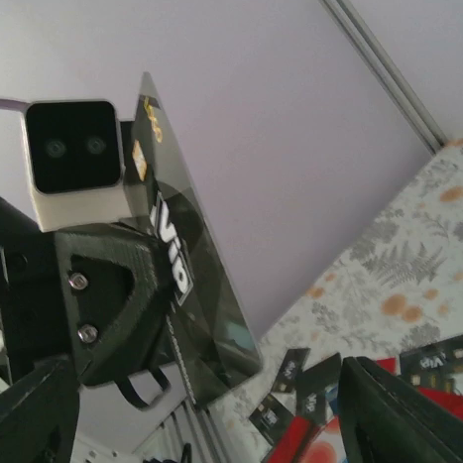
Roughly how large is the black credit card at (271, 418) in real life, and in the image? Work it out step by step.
Actual span ≈ 5.1 cm
Opposite edges: (260, 431), (283, 406)
Span in pixels = √((283 - 260)² + (431 - 406)²) = 34 px
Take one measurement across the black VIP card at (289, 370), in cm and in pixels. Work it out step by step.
Actual span ≈ 7.7 cm
Opposite edges: (281, 391), (299, 348)
Span in pixels = √((299 - 281)² + (391 - 348)²) = 47 px
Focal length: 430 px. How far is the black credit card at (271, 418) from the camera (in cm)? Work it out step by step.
Distance = focal length · actual span / span in pixels = 430 · 5.1 / 34 = 64.5 cm
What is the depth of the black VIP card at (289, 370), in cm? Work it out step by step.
Distance = focal length · actual span / span in pixels = 430 · 7.7 / 47 = 70.4 cm
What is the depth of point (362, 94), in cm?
83.4
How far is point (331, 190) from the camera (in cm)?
85.2
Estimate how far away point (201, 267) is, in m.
0.10
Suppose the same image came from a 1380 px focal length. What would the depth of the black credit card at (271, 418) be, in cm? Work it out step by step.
Distance = focal length · actual span / span in pixels = 1380 · 5.1 / 34 = 207.0 cm
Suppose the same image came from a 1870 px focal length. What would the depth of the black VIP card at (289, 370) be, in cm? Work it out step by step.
Distance = focal length · actual span / span in pixels = 1870 · 7.7 / 47 = 306.4 cm
